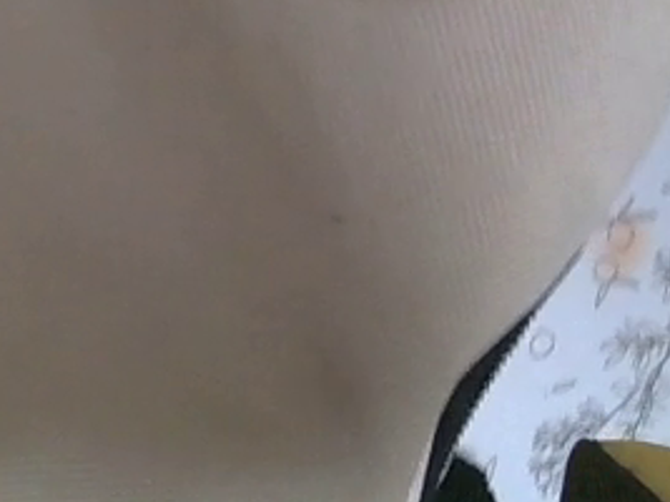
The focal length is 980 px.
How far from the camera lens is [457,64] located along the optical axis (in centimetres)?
12.5

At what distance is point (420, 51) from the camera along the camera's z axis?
0.126 m

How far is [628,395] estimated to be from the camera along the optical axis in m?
0.243

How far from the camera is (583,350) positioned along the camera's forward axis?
0.238 metres

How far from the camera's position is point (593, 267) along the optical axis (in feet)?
0.777

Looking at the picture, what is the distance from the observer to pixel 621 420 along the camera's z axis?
0.243 metres

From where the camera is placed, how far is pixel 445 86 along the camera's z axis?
126 mm

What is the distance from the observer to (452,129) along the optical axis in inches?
4.99
